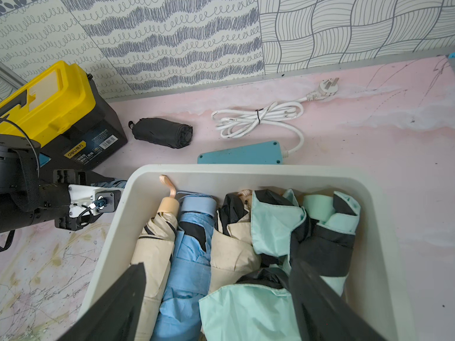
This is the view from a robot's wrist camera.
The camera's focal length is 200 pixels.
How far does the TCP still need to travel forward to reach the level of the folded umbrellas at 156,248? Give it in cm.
roughly 10.8cm
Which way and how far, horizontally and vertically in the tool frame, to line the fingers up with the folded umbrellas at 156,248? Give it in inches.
left: 2.9in, down: 4.3in
